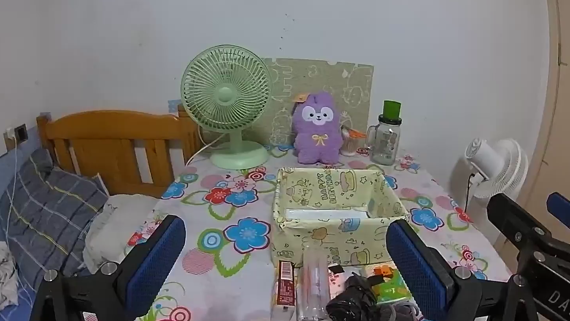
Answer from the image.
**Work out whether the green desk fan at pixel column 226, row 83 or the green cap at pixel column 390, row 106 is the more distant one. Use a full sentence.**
Of the green desk fan at pixel column 226, row 83 and the green cap at pixel column 390, row 106, the more distant from the viewpoint is the green cap.

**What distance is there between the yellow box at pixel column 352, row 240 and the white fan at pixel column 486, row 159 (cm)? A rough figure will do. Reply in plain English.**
Straight-line distance, the yellow box at pixel column 352, row 240 to the white fan at pixel column 486, row 159: 71 centimeters.

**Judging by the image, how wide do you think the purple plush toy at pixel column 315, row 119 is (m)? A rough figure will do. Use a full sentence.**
To fit around the purple plush toy at pixel column 315, row 119, the fingers should spread 0.13 meters.

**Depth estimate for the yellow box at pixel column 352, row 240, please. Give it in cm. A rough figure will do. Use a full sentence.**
Relative to the camera, the yellow box at pixel column 352, row 240 sits at a depth of 31 centimeters.

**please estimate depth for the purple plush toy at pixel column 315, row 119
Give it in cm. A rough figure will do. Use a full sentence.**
From where the picture was taken, the purple plush toy at pixel column 315, row 119 is about 68 centimeters away.

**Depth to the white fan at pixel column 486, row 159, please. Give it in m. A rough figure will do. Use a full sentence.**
In this image, the depth of the white fan at pixel column 486, row 159 is roughly 0.64 meters.

